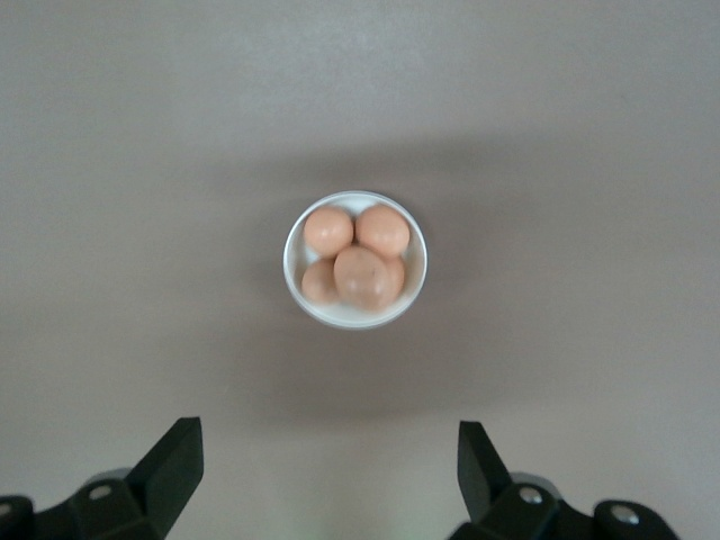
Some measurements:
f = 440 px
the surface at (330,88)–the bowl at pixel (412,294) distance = 184 millimeters
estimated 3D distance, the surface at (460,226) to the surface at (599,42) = 183 millimeters
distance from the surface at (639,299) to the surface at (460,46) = 298 millimeters
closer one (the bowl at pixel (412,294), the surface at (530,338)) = The bowl at pixel (412,294)
